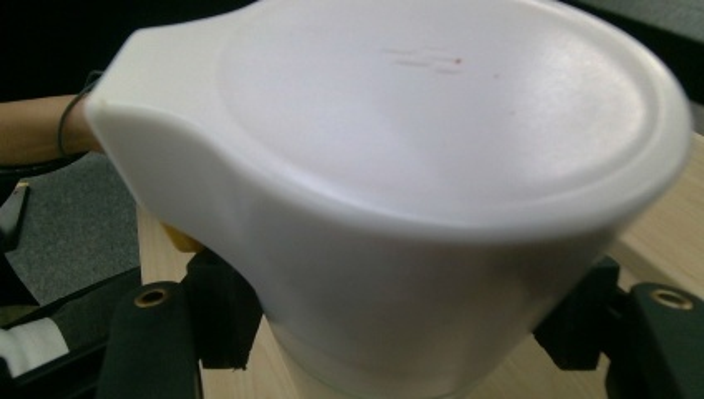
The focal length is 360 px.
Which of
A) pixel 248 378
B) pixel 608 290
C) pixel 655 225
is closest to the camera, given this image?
pixel 608 290

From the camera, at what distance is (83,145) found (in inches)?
12.28

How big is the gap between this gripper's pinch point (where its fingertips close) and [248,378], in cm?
18.8

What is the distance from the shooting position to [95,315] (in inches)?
13.45

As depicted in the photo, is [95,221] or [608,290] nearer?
[608,290]

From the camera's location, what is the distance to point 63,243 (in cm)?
114.3

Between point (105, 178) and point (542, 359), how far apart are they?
1542 mm

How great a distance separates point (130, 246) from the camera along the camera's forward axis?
113.3 cm

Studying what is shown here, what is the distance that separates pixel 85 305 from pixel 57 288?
91.7cm

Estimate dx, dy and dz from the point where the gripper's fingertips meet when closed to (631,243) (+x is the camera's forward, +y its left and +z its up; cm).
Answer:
(18.4, -22.3, -3.0)

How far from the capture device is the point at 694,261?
11.16 inches

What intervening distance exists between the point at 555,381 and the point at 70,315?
1.377ft

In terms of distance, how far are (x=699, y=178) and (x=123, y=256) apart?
1306 mm

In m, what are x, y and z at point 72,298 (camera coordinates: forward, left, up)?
(0.386, 0.301, -0.107)

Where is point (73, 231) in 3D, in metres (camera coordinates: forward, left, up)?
(1.175, 0.910, -0.108)

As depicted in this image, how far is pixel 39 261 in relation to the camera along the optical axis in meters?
1.095

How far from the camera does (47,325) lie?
0.339 metres

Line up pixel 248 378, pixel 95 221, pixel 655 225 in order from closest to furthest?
1. pixel 248 378
2. pixel 655 225
3. pixel 95 221

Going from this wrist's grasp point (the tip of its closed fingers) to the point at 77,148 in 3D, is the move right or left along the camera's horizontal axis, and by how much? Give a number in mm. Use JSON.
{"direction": "left", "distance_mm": 248}

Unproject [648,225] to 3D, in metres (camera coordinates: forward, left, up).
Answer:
(0.309, -0.256, -0.023)

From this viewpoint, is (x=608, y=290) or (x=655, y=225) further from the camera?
(x=655, y=225)

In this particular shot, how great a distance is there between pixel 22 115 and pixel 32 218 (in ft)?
4.046

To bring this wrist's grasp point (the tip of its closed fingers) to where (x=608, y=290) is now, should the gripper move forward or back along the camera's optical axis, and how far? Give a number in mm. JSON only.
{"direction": "back", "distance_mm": 41}

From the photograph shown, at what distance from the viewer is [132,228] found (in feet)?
3.884

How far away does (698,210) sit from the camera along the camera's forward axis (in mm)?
317

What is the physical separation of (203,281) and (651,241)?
35.9 cm

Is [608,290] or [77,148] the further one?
[77,148]
